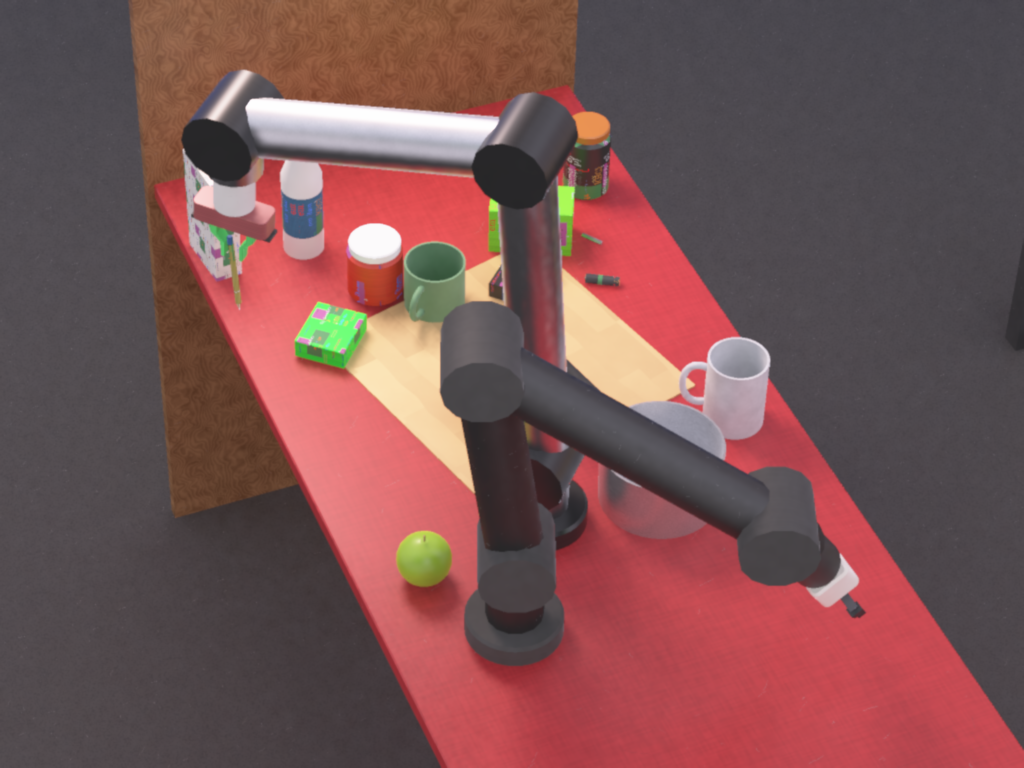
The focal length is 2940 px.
If I'm looking through this camera, how far away is the pen at pixel column 234, row 270?
3.85 m
Depth reading at the box at pixel column 330, row 335?
4.15 m
Pixel column 802, row 167 or the mug at pixel column 433, row 281, which one's closer?
the mug at pixel column 433, row 281
Pixel column 481, row 436 is how far from the camera?
3.51 m
Give me the direct distance from the mug at pixel column 433, row 281 to the pen at pixel column 234, row 270.
0.41 m
is pixel column 928, row 239 nearer to camera compared to pixel column 417, row 514
nope
Measure the straight-line distance from pixel column 481, row 436 to the box at pixel column 330, row 335.
0.69 m
